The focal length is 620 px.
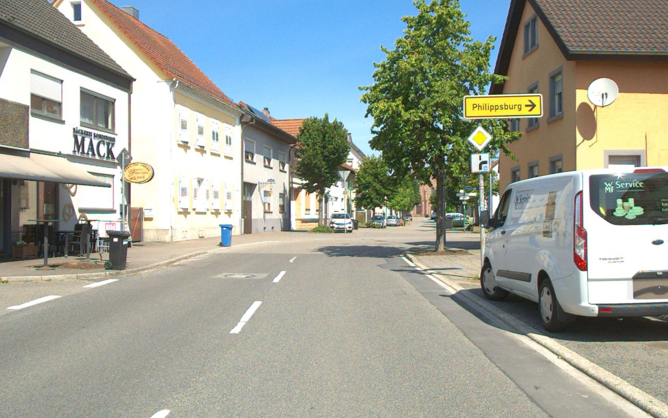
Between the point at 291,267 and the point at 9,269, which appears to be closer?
the point at 9,269

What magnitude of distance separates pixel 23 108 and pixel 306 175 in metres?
28.3

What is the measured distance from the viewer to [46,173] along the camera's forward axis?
17.9m

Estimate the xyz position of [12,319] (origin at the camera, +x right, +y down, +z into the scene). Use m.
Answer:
(-4.57, 1.50, 8.89)

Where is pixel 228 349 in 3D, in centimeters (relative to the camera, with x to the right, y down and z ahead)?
(-118, 150, 700)

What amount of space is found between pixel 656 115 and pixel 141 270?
1619cm

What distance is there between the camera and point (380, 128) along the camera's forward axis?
799 inches

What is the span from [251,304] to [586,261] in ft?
18.3

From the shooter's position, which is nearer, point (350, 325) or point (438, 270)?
point (350, 325)

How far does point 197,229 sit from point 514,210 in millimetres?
24359

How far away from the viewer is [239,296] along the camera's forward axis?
1166cm

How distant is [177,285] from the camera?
528 inches

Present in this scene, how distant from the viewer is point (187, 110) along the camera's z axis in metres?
30.6

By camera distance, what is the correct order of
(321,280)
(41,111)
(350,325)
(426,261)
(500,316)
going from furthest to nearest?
1. (41,111)
2. (426,261)
3. (321,280)
4. (500,316)
5. (350,325)

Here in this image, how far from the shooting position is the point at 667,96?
19755 millimetres

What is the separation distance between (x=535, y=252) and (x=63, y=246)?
17.0m

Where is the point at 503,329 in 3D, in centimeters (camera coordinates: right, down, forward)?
(231, 155, 847)

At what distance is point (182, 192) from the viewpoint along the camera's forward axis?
99.1 ft

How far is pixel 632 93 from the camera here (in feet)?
64.8

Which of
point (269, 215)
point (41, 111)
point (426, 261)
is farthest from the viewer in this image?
point (269, 215)

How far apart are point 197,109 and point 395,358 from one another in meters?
27.6

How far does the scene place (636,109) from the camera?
19.7 meters

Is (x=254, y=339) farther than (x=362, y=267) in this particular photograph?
No
